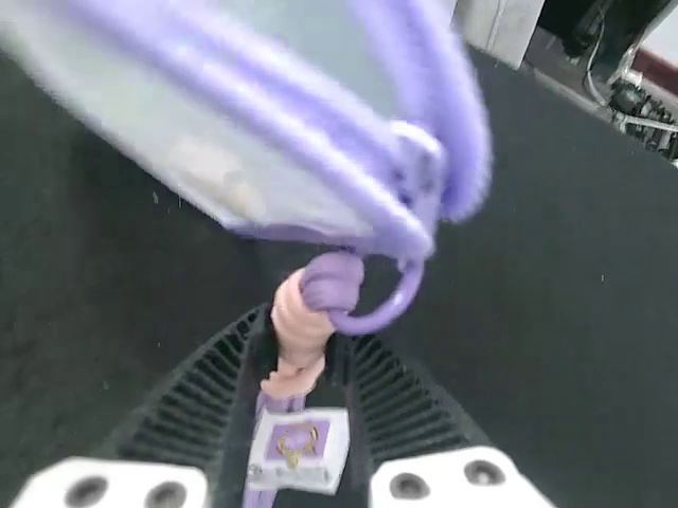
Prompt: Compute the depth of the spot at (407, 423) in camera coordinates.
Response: 90 mm

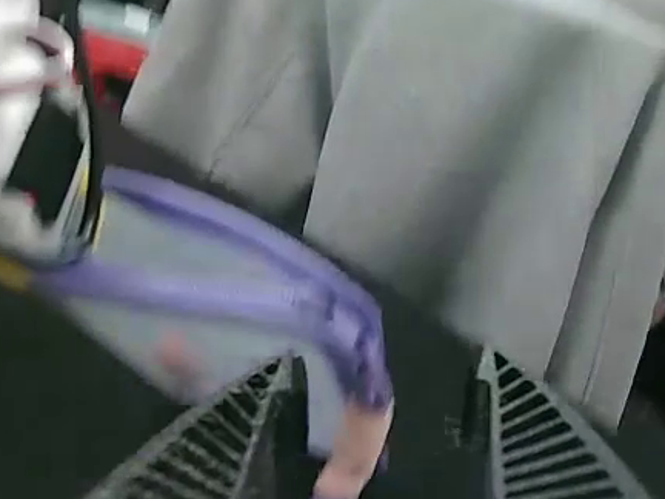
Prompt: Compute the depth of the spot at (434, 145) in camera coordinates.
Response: 622 mm

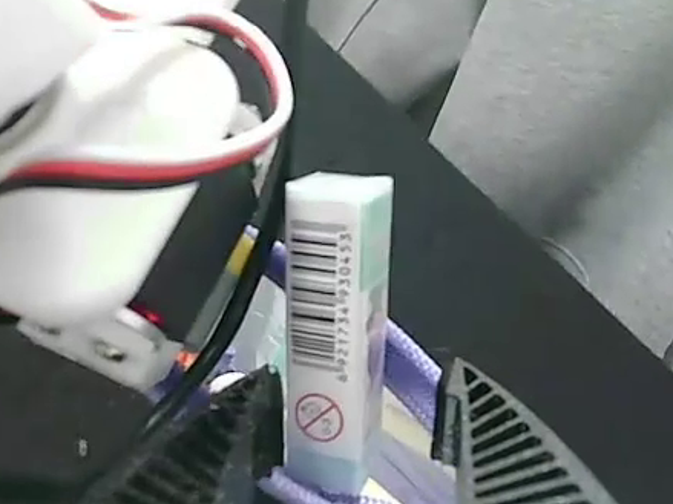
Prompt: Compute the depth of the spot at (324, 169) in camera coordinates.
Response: 456 mm

